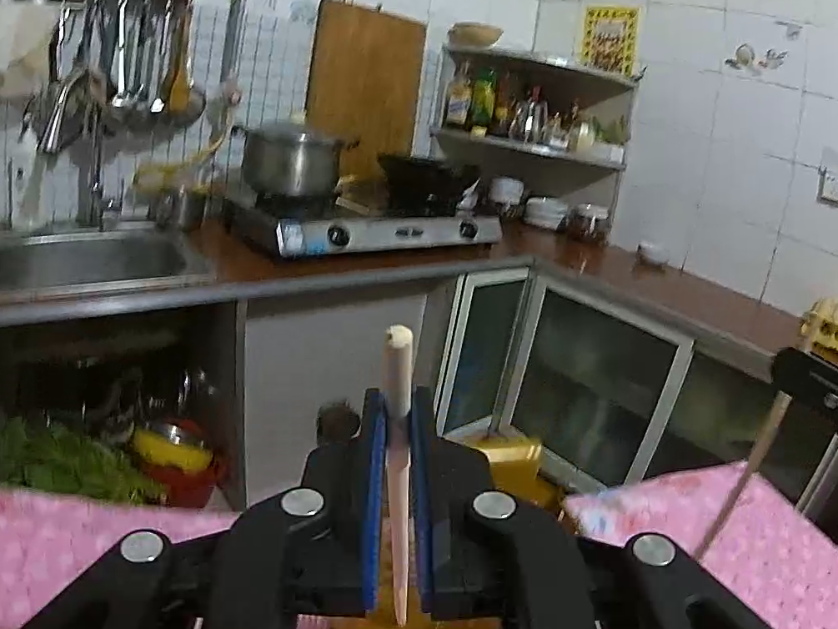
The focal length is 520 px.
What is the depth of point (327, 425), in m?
1.320
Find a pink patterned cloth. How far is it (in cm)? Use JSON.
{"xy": [770, 554], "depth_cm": 40.0}
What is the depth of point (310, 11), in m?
1.433
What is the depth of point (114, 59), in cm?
105.3
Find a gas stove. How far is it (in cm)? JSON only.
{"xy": [357, 223], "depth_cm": 118.2}
